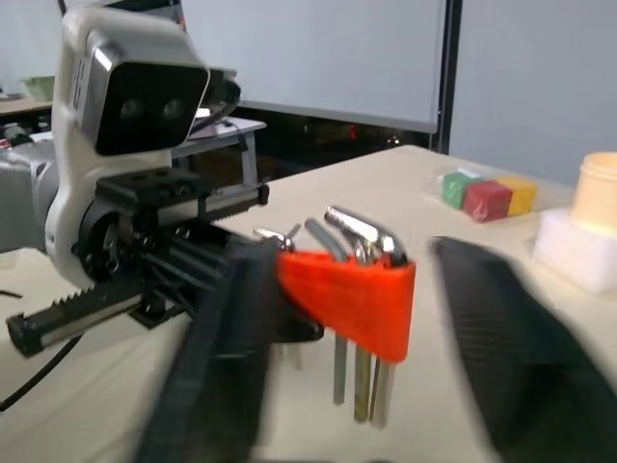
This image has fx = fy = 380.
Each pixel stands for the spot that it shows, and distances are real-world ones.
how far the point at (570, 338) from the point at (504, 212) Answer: 0.456 m
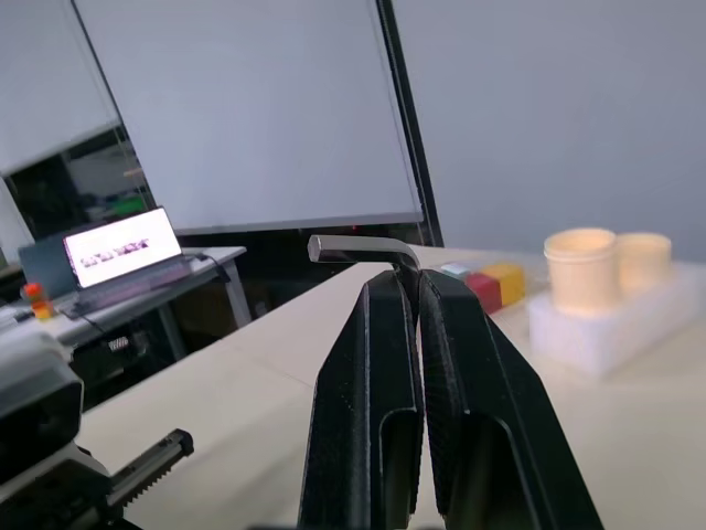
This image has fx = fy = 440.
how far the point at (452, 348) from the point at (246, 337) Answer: 0.645 m
